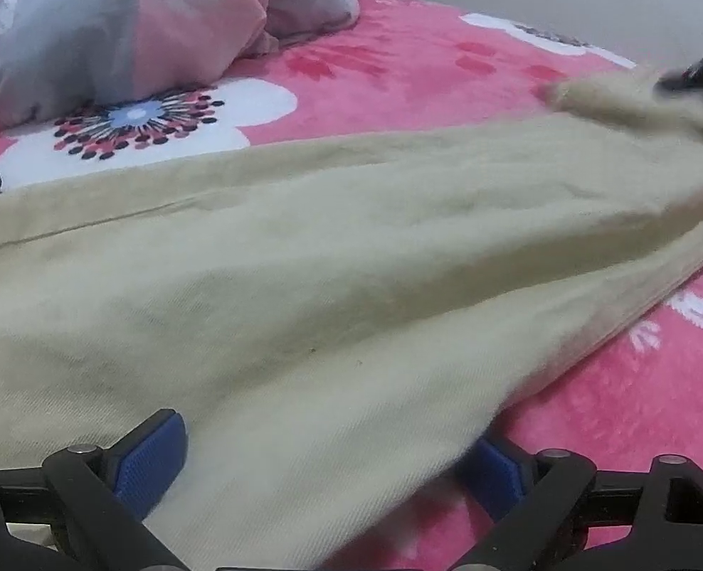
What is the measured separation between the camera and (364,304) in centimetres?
17.5

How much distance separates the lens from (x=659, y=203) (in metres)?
0.23

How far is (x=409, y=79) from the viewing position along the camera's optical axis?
45.0 cm

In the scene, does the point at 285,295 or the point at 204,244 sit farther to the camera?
the point at 204,244

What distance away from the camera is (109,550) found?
65mm

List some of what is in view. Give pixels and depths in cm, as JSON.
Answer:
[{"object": "pink flowered bed", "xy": [460, 67], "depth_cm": 49.5}, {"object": "beige garment", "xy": [245, 274], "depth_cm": 17.2}]

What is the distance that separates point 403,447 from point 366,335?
45 mm

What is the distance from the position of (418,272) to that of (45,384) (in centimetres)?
12.8

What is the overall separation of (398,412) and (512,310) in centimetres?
6.4

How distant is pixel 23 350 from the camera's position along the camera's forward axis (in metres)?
0.14

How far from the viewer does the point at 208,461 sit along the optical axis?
138mm

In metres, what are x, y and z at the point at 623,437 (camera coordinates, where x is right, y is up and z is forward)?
(0.093, -0.051, 0.158)

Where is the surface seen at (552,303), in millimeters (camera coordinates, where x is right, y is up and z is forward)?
(74, -6, 186)

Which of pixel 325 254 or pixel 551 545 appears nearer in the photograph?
pixel 551 545

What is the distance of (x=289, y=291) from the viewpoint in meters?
0.17

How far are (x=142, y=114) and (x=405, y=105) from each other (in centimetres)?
20.1

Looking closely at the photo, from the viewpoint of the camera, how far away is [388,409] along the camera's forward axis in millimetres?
149

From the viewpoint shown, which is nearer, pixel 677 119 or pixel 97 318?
pixel 97 318
